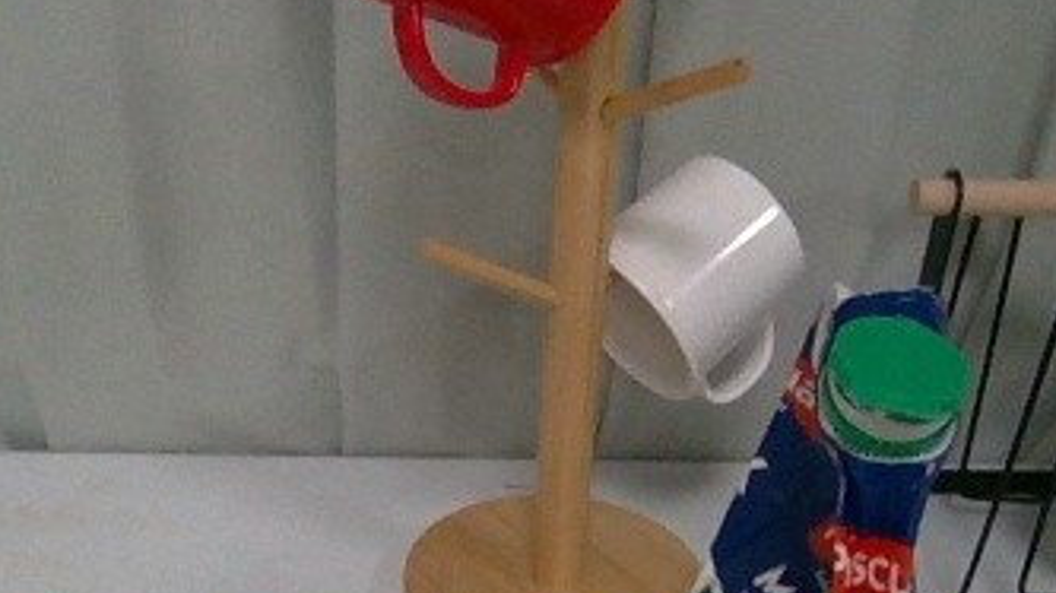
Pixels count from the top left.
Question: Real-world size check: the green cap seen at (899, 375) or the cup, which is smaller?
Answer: the green cap

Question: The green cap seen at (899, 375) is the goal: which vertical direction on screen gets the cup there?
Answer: down

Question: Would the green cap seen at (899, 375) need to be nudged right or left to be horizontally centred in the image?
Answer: left

